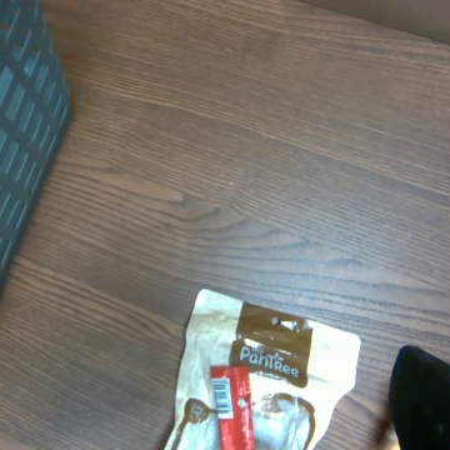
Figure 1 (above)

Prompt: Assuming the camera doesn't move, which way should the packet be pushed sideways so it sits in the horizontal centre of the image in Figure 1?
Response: left

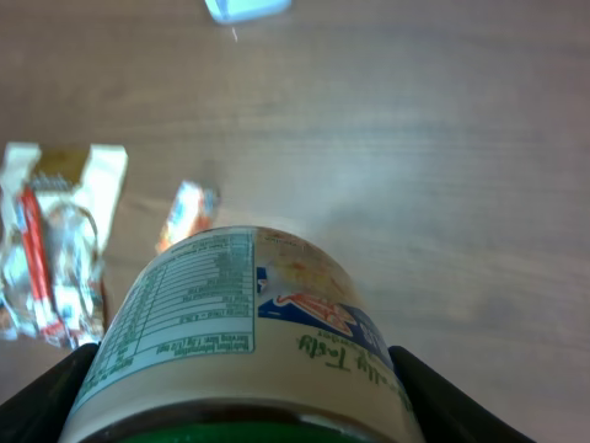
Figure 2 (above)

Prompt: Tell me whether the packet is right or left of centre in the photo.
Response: left

